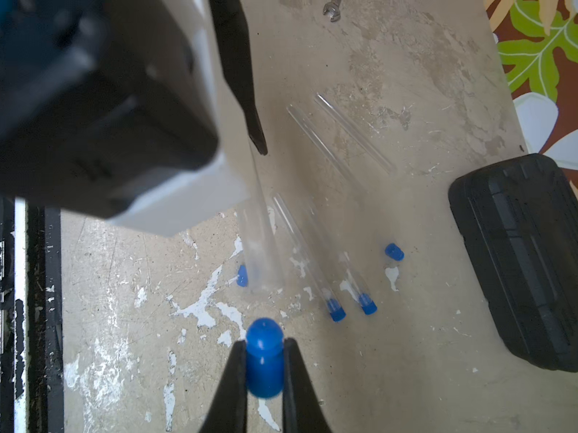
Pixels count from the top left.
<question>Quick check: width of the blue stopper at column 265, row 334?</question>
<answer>1.3cm</answer>
